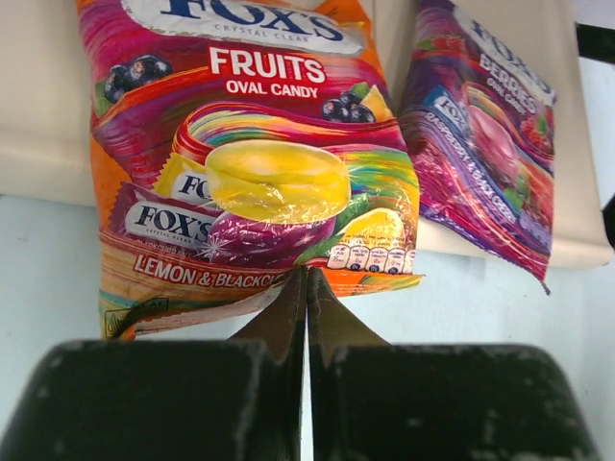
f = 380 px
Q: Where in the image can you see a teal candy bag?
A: Not in frame.
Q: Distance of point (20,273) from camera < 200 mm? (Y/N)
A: Y.
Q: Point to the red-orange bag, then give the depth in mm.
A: (250,173), 126 mm
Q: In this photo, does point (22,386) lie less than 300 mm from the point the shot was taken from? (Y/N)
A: Y.
